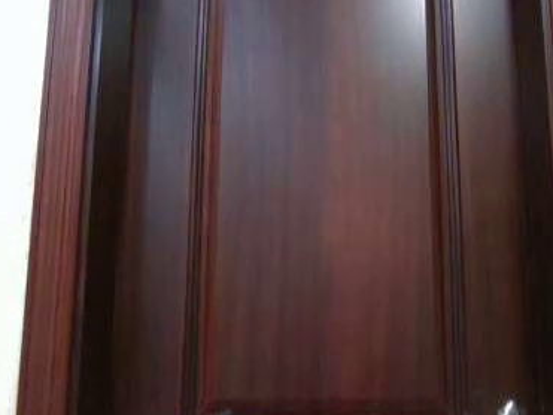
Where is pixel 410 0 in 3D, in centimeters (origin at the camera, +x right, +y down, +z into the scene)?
(23.6, -27.1, 85.6)

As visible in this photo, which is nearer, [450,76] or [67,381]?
[67,381]

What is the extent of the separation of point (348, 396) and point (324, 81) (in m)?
0.398

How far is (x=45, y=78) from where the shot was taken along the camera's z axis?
767 millimetres

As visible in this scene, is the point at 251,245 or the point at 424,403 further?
the point at 251,245

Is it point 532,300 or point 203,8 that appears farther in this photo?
point 203,8

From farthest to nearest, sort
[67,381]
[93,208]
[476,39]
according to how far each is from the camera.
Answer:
1. [476,39]
2. [93,208]
3. [67,381]

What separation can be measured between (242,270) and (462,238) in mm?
359

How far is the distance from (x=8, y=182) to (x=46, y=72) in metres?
0.136

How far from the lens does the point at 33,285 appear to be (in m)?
0.692

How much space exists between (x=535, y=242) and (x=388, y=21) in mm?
375

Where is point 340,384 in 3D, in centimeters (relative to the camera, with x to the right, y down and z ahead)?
(9.9, 20.6, 73.4)

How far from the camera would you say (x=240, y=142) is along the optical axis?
837mm

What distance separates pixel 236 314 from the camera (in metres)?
0.775

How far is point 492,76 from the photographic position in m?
0.804

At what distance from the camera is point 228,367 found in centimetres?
75.8

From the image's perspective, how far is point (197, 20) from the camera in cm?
89.6

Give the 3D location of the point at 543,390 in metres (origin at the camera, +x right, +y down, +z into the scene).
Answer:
(0.397, 0.203, 0.671)

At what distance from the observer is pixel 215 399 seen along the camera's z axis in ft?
2.456

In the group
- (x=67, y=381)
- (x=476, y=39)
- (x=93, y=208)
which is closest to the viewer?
(x=67, y=381)

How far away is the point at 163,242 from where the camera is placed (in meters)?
0.812

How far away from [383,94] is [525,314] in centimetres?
35.5

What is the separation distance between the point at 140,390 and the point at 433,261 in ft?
1.596
